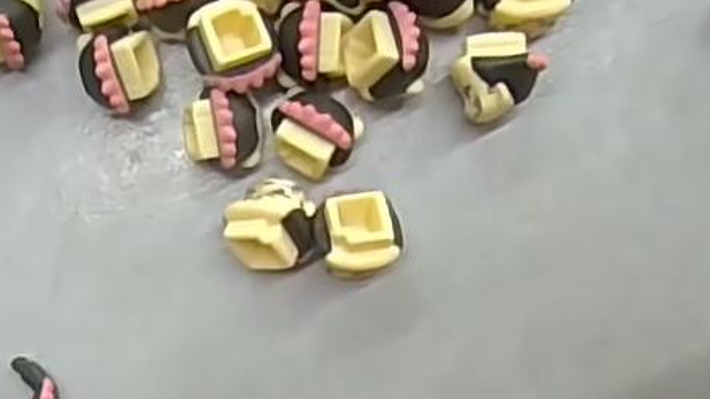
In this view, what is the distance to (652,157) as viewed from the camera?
18.9cm

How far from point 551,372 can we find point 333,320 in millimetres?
42

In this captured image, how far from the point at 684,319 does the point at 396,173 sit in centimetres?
6.0

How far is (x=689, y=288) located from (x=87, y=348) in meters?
0.116

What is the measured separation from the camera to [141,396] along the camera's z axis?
0.181 m

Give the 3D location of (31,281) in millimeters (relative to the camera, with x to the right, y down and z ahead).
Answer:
(-64, 16, 180)

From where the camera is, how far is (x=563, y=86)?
189 millimetres

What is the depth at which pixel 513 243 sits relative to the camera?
0.616ft

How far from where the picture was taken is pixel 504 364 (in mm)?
186

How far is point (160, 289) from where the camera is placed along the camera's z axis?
18.3cm

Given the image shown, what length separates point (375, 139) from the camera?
187mm

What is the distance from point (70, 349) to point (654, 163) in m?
0.119

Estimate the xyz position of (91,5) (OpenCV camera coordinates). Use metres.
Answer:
(-0.049, -0.036, 0.171)

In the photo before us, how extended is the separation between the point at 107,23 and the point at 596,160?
97mm

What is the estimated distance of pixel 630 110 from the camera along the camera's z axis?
190mm

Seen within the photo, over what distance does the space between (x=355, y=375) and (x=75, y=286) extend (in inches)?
2.28

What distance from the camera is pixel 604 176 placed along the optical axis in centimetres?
18.9

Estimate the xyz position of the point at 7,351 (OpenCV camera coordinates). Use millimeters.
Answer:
(-69, 30, 179)
